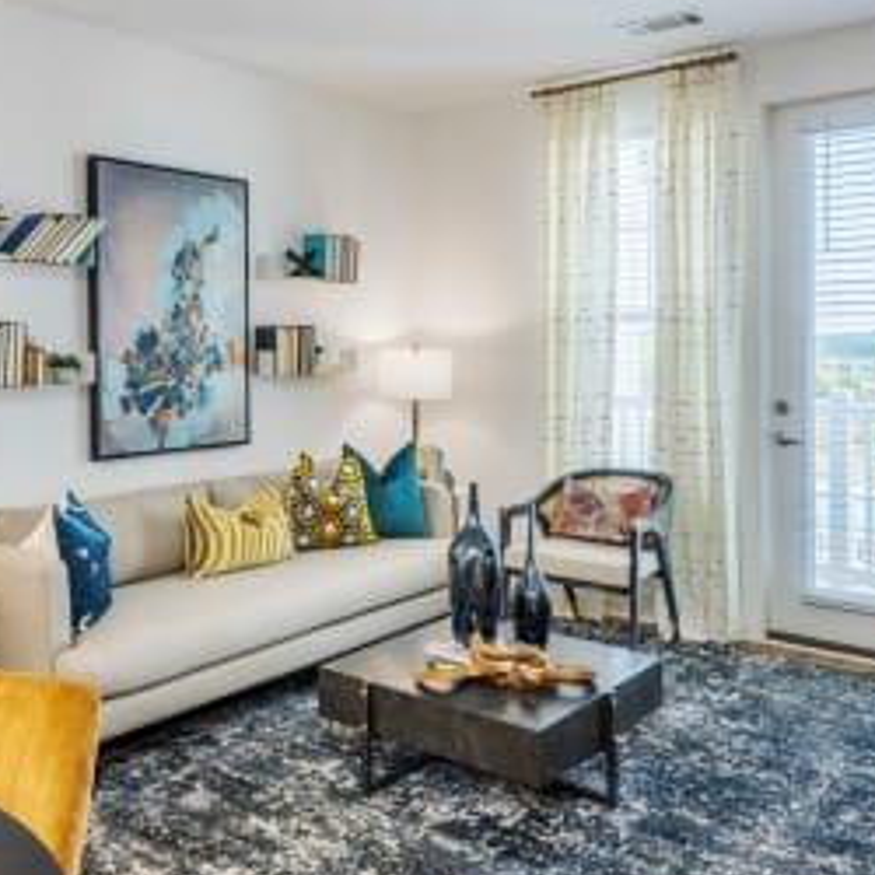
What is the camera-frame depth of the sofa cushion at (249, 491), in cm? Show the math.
Edge pixels: (206, 494), (286, 484)
Physical size parallel to the image plane ≈ 34.5 cm
Size in pixels = √((286 − 206)² + (494 − 484)²) = 81 px
Focal length ≈ 1080 px
Depth = focal length × physical size ÷ size in pixels = 1080 × 34.5 ÷ 81 = 460.0 cm
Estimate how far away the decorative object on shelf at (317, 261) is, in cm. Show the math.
Edge pixels: (282, 253), (360, 259)
Physical size parallel to the image plane ≈ 37.5 cm
Size in pixels = √((360 − 282)² + (259 − 253)²) = 78 px
Depth = focal length × physical size ÷ size in pixels = 1080 × 37.5 ÷ 78 = 519.2 cm
